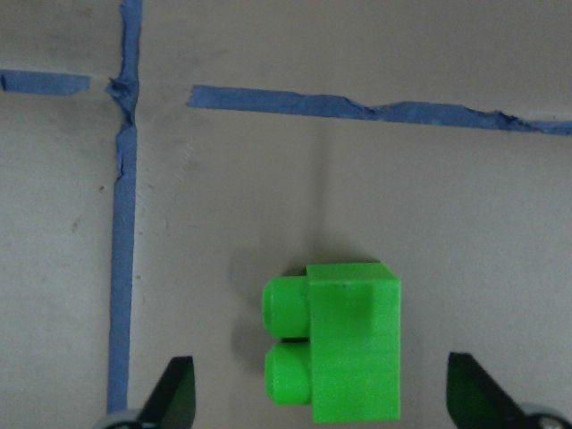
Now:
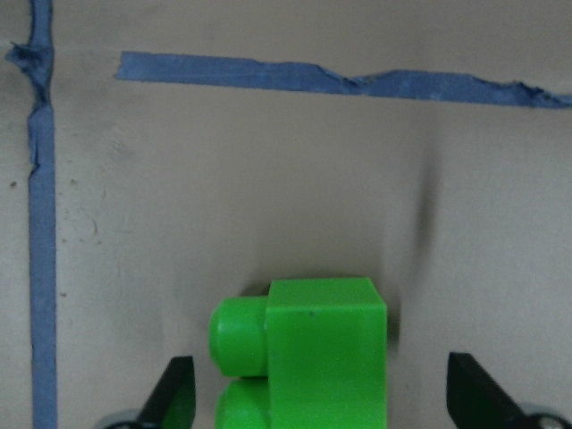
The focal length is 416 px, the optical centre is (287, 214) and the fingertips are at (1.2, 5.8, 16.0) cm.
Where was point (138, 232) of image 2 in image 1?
[201, 227]
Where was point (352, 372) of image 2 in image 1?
[374, 334]
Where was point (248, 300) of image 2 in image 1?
[292, 278]
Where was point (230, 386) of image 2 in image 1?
[275, 347]
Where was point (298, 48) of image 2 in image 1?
[330, 84]
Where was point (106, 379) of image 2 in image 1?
[171, 346]
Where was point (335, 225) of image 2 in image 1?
[357, 221]
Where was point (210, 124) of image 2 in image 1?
[261, 142]
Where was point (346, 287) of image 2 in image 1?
[368, 268]
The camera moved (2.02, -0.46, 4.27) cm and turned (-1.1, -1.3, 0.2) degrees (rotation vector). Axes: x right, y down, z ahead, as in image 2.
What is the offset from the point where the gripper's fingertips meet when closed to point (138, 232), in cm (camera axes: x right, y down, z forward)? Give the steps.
Same point in image 1: (201, 227)
Lens distortion: small
Corrected for the turn = (201, 227) rotated by (1.1, 1.3, -0.2) degrees = (211, 219)
Parallax in x = 211 - 138 = 73 px
Pixels from centre = 211 - 287 = -76 px
Depth = (focal length * move right - pixels from centre * move ahead) / parallax = (416 * 2.02 - (-76) * 4.27) / 73 = (840.32 - (-324.52)) / 73 = 1164.84 / 73 = 16.0 cm
Right of the camera = (x - centre x) * depth / focal length = (138 - 287) * 16.0 / 416 = -5.7 cm
Down from the camera = (y - centre y) * depth / focal length = (232 - 214) * 16.0 / 416 = 0.7 cm
From the fingertips = (right, down, depth) - fingertips = (-5.7, 0.7, 16.0) - (1.2, 5.8, 16.0) = (-6.9, -5.1, 0.0) cm
Would the fingertips close on that exact spot? no
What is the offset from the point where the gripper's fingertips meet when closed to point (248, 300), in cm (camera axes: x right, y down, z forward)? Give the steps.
Same point in image 1: (292, 278)
Lens distortion: small
Corrected for the turn = (292, 278) rotated by (1.1, 1.3, -0.2) degrees = (302, 270)
Parallax in x = 302 - 248 = 54 px
Pixels from centre = 302 - 287 = 15 px
Depth = (focal length * move right - pixels from centre * move ahead) / parallax = (416 * 2.02 - 15 * 4.27) / 54 = (840.32 - 64.05) / 54 = 776.27 / 54 = 14.4 cm
Right of the camera = (x - centre x) * depth / focal length = (248 - 287) * 14.4 / 416 = -1.4 cm
Down from the camera = (y - centre y) * depth / focal length = (300 - 214) * 14.4 / 416 = 3.0 cm
From the fingertips = (right, down, depth) - fingertips = (-1.4, 3.0, 14.4) - (1.2, 5.8, 16.0) = (-2.6, -2.8, -1.6) cm
Would the fingertips close on that exact spot? no
